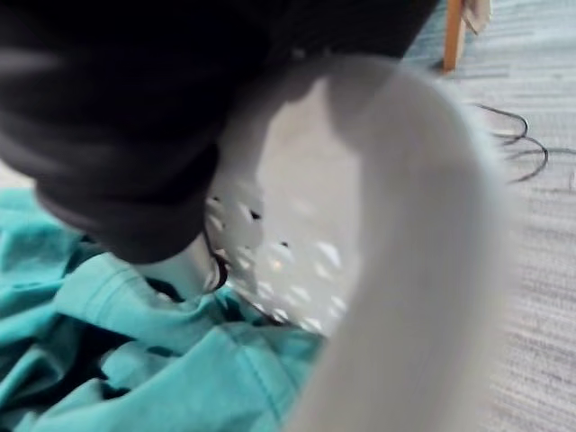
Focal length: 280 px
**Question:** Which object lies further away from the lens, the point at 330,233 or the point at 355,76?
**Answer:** the point at 330,233

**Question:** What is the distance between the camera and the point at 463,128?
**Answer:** 2.6 inches

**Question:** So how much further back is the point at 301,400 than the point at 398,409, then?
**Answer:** 0.9 inches

